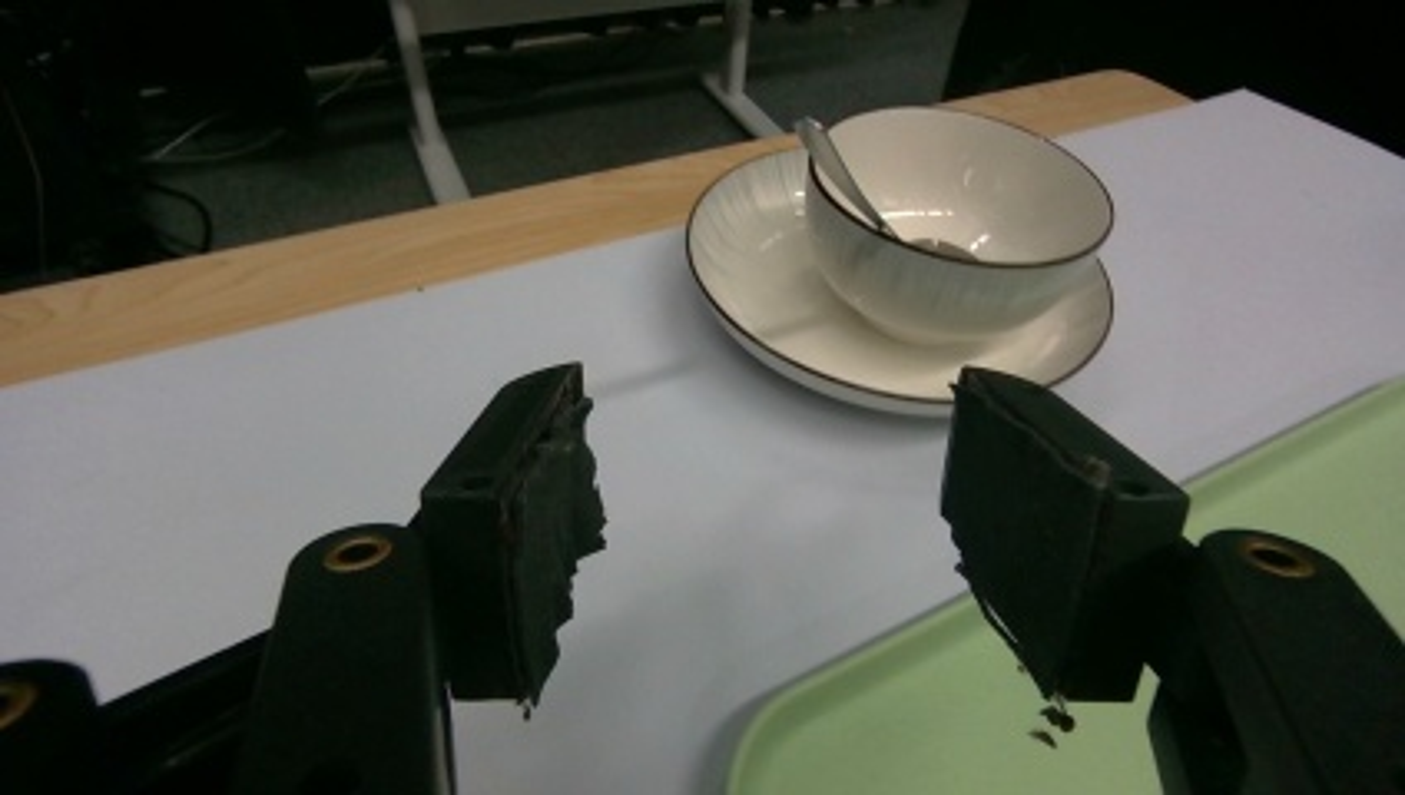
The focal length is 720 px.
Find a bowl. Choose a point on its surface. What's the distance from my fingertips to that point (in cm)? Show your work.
Where the fingertips would meet: pixel (764, 445), depth ≈ 11.4 cm
Bowl: pixel (972, 187), depth ≈ 31.5 cm
Forward = object depth − fingertip depth = 31.5 − 11.4 = 20.1 cm
Right of the fingertips ≈ 10.9 cm
Down from the fingertips ≈ -10.0 cm
Total distance = √(forward² + right² + down²) = √(20.1² + 10.9² + (-10.0)²) = 25.0 cm
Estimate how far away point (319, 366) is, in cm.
29.1
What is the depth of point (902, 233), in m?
0.324
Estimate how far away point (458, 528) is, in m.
0.072
